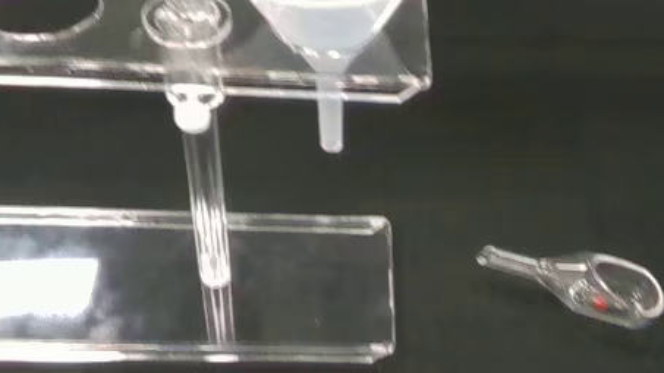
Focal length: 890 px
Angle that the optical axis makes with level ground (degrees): 47
